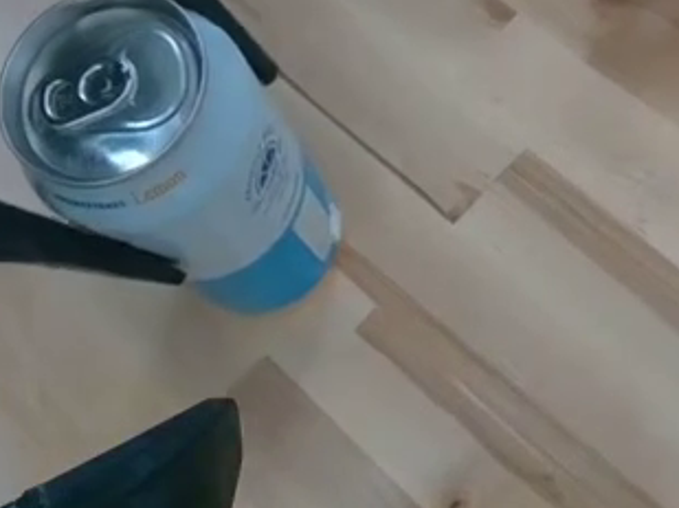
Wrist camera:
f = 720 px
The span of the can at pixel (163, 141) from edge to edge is 6.1 centimeters.
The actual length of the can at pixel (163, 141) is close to 12.4 centimeters.
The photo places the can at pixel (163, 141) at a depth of 18.0 centimeters.
